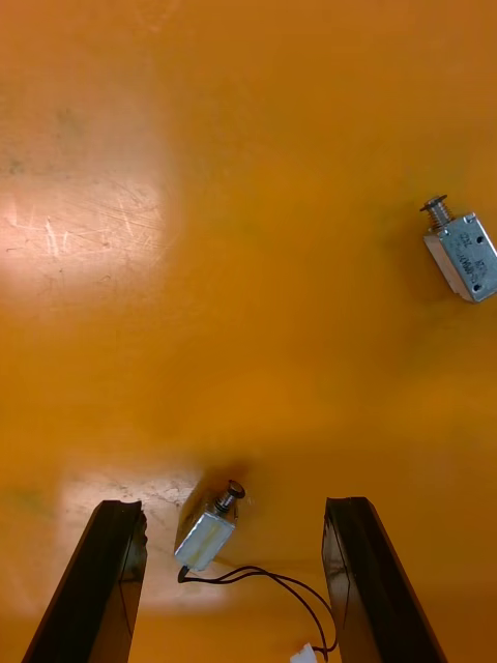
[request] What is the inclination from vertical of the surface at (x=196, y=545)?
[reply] 89 deg.
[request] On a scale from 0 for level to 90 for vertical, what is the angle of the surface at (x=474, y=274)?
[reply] 4 deg.
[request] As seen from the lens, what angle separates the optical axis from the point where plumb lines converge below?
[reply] 14 deg.
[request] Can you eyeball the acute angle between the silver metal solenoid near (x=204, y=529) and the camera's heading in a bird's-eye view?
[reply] 34 deg.
